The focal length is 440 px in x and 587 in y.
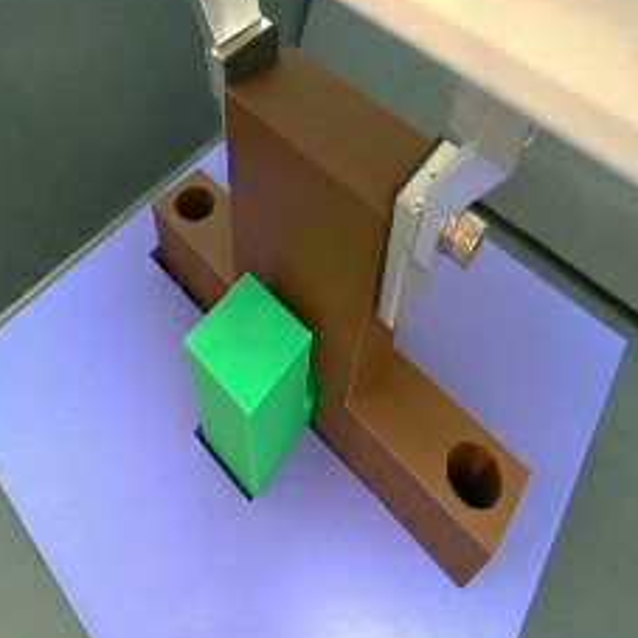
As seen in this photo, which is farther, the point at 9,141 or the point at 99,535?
the point at 9,141

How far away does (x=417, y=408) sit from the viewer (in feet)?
0.531

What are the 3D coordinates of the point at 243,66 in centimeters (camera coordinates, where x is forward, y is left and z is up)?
(12.9, 2.3, 5.7)

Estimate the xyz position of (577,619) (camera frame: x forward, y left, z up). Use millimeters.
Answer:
(216, -124, -108)

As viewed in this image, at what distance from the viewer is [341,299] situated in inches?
5.24

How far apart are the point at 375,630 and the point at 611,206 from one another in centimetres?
26.5

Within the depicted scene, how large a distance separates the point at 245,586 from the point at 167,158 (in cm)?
25.2

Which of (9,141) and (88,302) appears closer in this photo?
(88,302)

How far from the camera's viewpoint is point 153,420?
182 mm

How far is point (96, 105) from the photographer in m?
0.274

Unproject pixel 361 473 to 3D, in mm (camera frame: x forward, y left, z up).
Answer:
(176, -17, -46)

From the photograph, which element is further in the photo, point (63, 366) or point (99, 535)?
point (63, 366)

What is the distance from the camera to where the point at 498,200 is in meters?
0.328

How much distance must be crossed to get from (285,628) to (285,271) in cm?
9.4

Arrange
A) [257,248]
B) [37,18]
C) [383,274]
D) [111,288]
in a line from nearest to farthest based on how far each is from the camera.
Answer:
[383,274] < [257,248] < [111,288] < [37,18]

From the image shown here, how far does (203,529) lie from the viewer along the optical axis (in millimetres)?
165

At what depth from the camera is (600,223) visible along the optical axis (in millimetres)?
302

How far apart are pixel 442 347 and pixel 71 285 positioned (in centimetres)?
18.3

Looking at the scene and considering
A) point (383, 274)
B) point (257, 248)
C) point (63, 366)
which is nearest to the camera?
point (383, 274)

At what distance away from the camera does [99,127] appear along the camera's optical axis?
27.9 cm

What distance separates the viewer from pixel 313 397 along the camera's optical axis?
6.79 inches

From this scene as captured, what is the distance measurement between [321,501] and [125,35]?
252 millimetres

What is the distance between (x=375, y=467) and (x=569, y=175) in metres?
0.238
